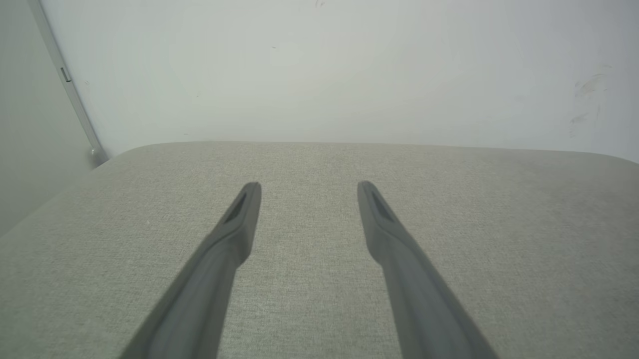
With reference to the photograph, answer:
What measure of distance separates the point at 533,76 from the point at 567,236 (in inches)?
21.63

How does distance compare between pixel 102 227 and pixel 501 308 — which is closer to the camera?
pixel 501 308

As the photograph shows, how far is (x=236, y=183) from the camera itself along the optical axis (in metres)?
0.349

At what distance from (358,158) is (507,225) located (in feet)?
0.750

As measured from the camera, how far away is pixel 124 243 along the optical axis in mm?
252

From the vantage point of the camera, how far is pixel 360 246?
0.253 meters

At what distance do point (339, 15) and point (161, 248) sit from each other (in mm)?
577

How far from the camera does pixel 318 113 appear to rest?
26.56 inches

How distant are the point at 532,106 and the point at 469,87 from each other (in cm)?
20.2

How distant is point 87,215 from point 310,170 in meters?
0.297

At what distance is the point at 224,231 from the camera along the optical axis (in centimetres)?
7.9

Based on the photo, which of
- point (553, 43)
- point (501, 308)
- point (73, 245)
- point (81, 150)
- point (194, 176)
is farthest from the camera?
point (81, 150)

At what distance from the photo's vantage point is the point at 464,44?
58.1cm

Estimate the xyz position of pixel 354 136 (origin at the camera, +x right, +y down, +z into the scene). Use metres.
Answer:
(0.102, -0.100, 0.705)

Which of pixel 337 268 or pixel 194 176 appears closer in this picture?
pixel 337 268

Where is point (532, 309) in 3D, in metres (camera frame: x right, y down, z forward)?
(0.183, 0.120, 0.199)

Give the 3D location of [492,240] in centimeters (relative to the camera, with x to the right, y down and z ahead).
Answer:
(18.9, 7.6, 26.1)

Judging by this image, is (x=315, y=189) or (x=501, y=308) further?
(x=315, y=189)

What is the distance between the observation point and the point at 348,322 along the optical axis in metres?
0.192

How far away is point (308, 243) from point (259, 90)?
1.666 feet

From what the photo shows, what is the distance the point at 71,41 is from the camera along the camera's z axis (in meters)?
0.583

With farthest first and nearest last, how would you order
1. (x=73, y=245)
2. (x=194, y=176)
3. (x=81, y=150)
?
(x=81, y=150)
(x=194, y=176)
(x=73, y=245)

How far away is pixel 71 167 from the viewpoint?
643 millimetres
